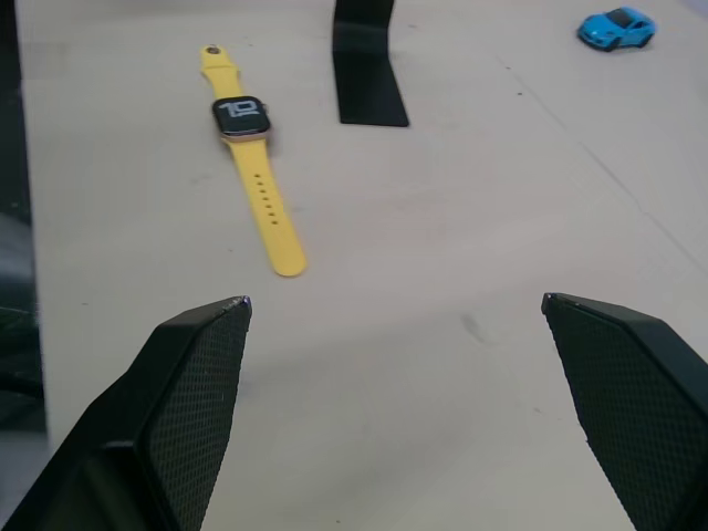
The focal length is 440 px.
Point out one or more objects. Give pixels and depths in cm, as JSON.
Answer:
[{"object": "watch", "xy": [248, 156], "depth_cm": 27.3}]

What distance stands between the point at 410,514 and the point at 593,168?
0.293 m

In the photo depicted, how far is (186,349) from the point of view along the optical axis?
7.0 cm

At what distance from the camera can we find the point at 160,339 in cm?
7.3

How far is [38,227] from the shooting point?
22.4cm

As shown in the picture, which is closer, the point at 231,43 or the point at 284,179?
the point at 284,179

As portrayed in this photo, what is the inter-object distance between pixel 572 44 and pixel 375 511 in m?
0.504

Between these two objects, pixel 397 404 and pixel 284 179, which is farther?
pixel 284 179

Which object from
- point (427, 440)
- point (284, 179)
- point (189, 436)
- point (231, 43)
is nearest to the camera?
point (189, 436)

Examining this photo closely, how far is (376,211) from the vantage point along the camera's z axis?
271 millimetres

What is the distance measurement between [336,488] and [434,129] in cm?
26.0

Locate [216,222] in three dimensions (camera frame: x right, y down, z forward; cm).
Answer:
(-7.9, -2.3, 24.5)

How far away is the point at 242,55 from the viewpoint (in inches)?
13.57

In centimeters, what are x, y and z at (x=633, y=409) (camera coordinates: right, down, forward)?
(4.6, 2.4, 7.1)

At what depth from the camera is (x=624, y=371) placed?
0.241ft

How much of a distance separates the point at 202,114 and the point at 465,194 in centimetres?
18.8

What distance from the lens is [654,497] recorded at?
66 millimetres

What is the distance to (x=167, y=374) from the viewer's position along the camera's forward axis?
0.064m
